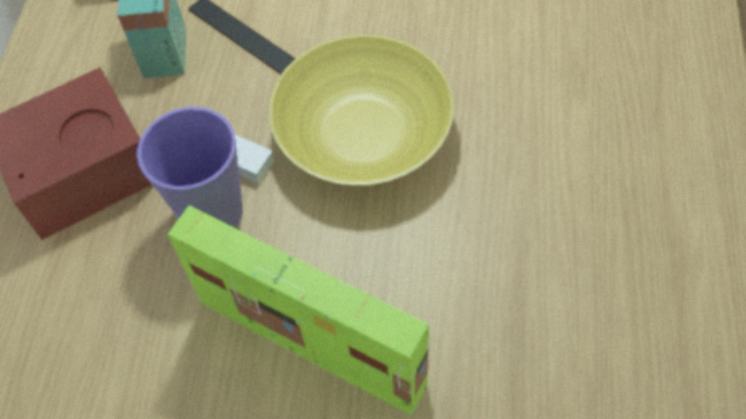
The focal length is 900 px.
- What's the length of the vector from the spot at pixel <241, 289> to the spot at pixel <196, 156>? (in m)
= 0.167
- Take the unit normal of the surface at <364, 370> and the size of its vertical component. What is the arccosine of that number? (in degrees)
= 90
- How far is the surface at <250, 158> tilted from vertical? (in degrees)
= 90
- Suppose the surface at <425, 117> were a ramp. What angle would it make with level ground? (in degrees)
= 41
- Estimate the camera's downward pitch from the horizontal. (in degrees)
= 61
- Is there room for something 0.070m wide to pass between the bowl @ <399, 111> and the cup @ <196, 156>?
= no
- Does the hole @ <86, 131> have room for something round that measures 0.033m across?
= yes
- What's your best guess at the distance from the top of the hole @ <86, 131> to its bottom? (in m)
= 0.006
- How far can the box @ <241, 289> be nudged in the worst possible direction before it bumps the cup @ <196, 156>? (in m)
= 0.027
